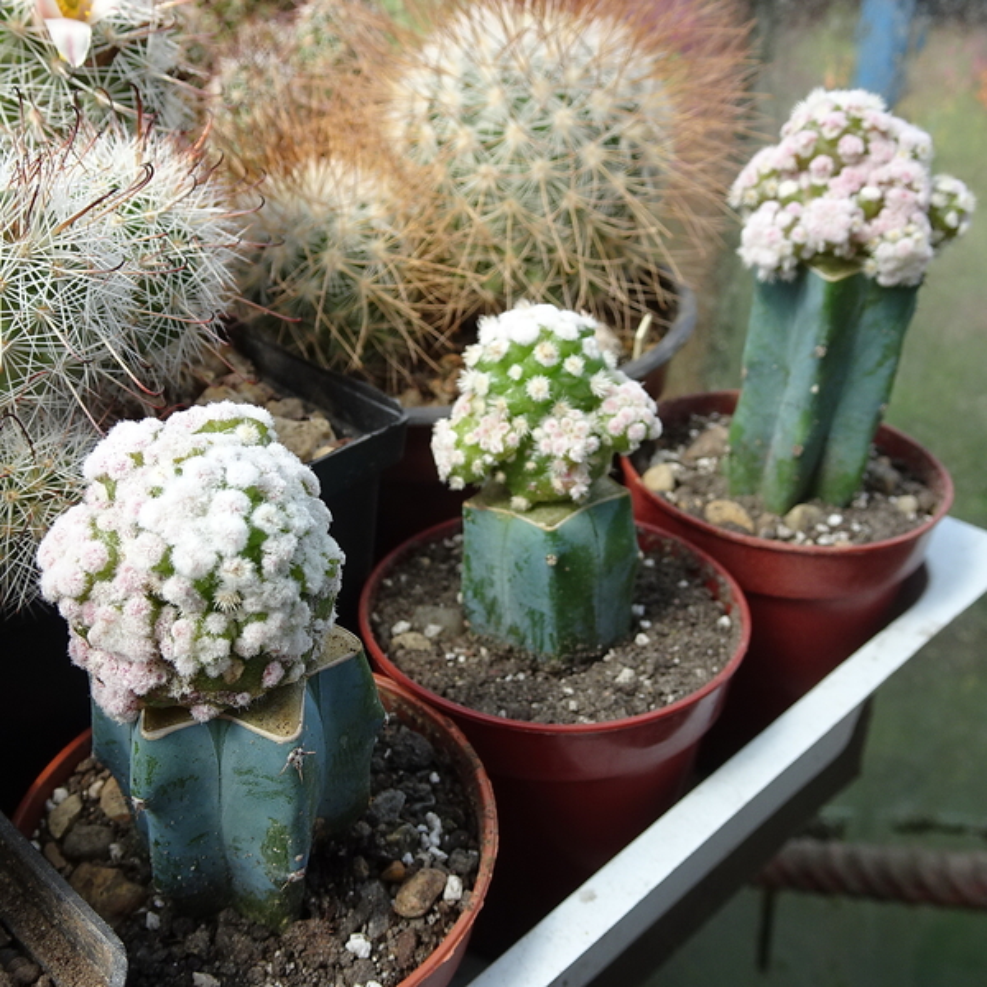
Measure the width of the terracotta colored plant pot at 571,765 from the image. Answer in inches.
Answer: 3.1 inches
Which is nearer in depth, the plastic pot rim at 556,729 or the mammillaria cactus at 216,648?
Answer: the mammillaria cactus
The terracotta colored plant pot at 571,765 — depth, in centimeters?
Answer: 36.2 centimeters
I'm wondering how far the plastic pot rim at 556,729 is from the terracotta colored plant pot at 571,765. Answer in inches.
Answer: 0.5 inches
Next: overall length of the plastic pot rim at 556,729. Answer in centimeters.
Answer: 9.0 centimeters
